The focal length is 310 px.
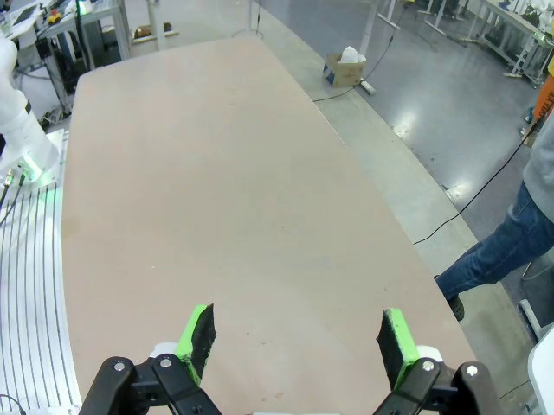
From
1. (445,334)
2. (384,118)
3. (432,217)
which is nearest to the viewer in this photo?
(445,334)

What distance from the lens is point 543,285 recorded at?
144.3 centimetres

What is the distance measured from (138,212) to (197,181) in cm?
12.7

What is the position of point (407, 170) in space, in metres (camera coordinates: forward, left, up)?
(1.919, -0.863, 0.318)

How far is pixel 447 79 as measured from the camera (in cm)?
276.2

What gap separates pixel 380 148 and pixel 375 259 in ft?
5.592

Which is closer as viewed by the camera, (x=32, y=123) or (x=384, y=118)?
(x=32, y=123)

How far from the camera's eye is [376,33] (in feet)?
10.672

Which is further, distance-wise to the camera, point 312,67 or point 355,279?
point 312,67

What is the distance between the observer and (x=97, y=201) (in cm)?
53.2

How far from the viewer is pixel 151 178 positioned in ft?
1.868

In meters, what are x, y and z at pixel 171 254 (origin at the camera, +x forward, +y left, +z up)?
(0.485, 0.172, -0.059)

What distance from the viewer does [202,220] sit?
52.4cm

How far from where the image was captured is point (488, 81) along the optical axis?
115.56 inches

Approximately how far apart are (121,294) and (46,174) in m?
0.571

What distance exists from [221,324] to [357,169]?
0.398m

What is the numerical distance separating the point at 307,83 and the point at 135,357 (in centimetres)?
245.1

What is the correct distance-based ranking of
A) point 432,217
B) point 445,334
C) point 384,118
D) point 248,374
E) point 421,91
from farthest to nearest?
1. point 421,91
2. point 384,118
3. point 432,217
4. point 445,334
5. point 248,374

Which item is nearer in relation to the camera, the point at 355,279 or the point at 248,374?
the point at 248,374

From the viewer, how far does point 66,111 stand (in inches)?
78.95

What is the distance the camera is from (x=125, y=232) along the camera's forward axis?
501 millimetres

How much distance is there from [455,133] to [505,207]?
0.757m

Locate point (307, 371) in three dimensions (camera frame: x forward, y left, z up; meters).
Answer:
(0.399, -0.043, -0.215)
